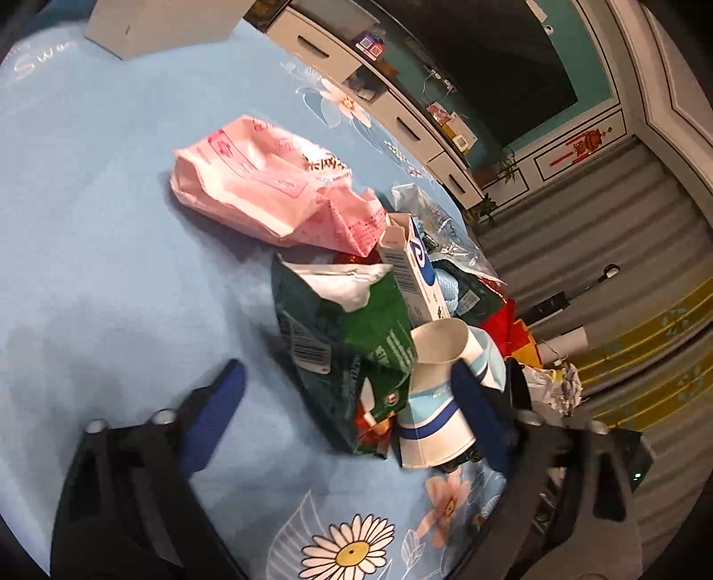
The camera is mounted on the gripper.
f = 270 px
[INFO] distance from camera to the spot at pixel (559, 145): 164 cm.
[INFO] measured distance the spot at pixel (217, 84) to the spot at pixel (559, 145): 273 cm.
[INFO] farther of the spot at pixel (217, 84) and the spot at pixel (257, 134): The spot at pixel (217, 84).
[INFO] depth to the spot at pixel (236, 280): 14 cm.
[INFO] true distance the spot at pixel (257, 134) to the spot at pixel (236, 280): 8 cm.
